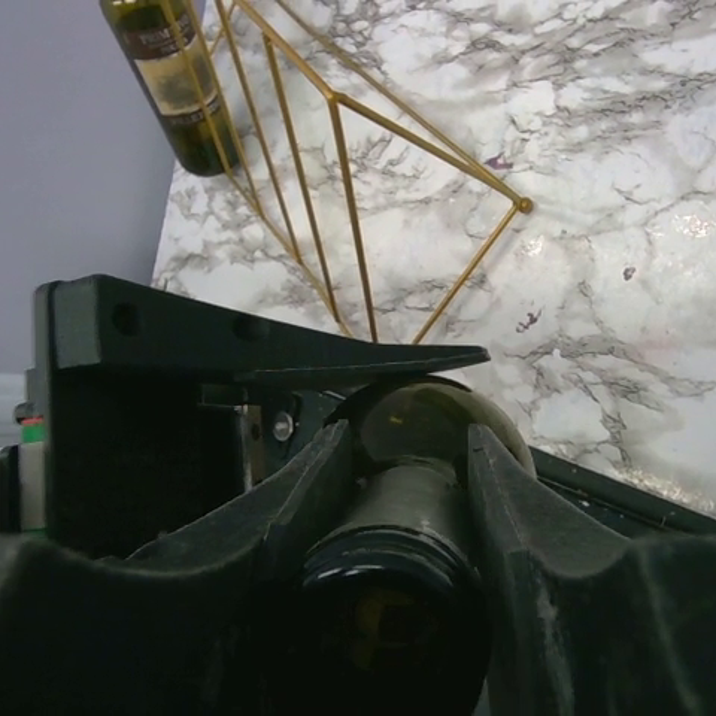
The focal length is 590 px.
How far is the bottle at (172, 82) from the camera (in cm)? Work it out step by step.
Physical size ≈ 6.7 cm
Endpoints: (144, 92), (210, 70)
Apparent size = sqrt((210 - 144)^2 + (92 - 70)^2) = 70 px
Distance from the camera = focal length * physical size / apparent size = 590 * 6.7 / 70 = 56.5 cm
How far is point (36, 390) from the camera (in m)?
0.128
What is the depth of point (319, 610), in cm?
8.6
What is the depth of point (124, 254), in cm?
79.3
